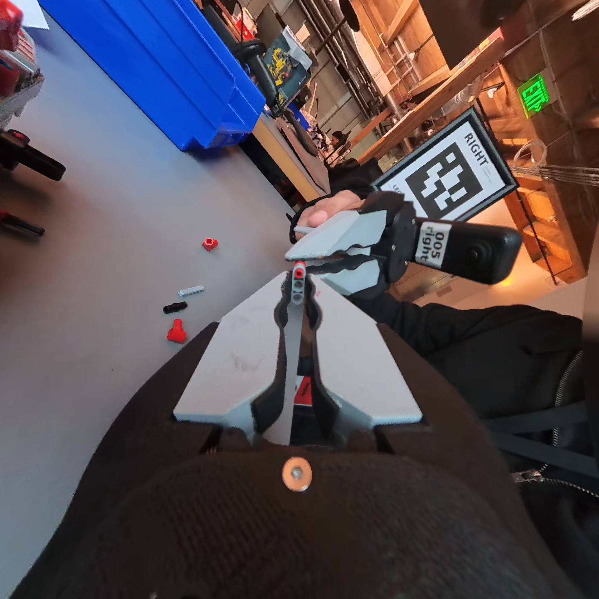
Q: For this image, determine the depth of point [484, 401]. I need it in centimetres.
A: 28.7 centimetres.
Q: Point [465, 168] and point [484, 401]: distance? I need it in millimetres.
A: 653 millimetres.
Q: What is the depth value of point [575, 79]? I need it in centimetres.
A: 271.3 centimetres.
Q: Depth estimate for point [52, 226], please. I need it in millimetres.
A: 136 millimetres.
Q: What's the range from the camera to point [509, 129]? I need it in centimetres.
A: 367.6 centimetres.
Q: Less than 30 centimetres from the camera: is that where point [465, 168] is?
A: No.
